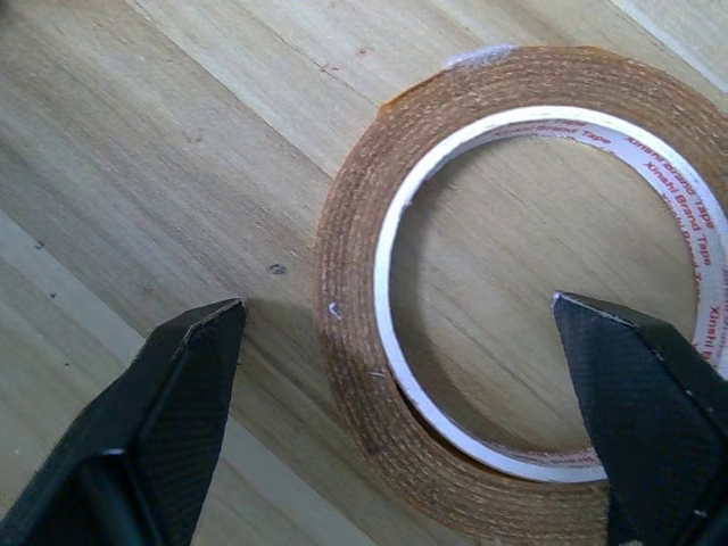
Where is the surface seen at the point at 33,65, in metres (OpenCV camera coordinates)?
(-0.079, -0.050, 0.108)

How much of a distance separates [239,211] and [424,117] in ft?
0.162

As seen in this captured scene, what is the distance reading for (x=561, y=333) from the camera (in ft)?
0.316

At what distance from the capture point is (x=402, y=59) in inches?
4.41

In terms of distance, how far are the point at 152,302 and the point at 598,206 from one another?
109mm

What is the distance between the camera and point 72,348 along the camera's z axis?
103mm

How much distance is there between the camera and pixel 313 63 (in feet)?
0.366

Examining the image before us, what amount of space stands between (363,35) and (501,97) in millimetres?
38

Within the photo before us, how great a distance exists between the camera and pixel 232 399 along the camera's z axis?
101 millimetres

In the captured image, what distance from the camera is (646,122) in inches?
4.20

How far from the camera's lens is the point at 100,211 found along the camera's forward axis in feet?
0.346

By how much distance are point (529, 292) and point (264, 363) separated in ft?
0.211

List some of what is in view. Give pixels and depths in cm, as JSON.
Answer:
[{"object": "tape", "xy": [534, 286], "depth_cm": 10.7}]

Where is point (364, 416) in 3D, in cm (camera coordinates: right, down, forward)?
(0.1, 3.1, 9.5)

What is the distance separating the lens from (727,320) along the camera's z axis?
3.69 inches
